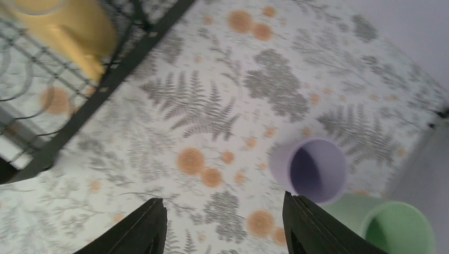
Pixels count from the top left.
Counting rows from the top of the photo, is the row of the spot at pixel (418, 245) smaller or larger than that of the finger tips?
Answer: larger
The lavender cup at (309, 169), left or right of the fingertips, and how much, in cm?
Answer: 11.7 cm right
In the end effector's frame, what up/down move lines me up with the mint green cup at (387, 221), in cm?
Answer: 16.6 cm down
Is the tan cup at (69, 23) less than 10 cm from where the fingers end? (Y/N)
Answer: N
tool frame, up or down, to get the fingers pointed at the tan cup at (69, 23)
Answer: up
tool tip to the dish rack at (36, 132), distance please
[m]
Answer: roughly 0.352 m
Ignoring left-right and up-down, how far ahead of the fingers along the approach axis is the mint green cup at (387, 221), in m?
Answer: roughly 0.149 m
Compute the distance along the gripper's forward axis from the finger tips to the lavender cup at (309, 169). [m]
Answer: roughly 0.212 m
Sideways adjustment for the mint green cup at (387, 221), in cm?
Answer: 20.7 cm right
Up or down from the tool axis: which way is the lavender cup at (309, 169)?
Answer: down
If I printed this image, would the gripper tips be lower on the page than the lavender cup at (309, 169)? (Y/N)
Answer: Y
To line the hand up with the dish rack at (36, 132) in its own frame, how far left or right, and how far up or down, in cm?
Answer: 27.6 cm left / 7.0 cm down
